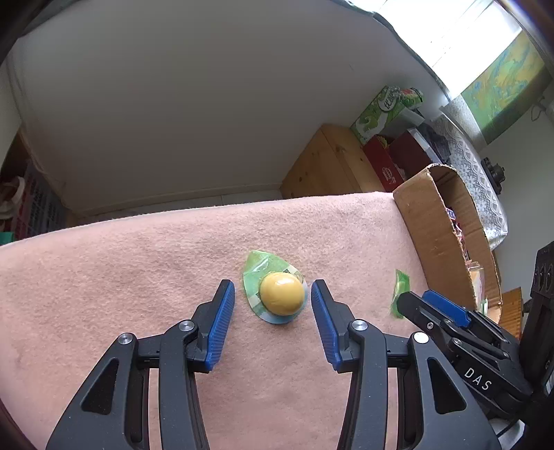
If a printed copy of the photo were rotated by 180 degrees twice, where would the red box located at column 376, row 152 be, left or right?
right
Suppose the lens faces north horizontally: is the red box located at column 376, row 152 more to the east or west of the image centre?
east
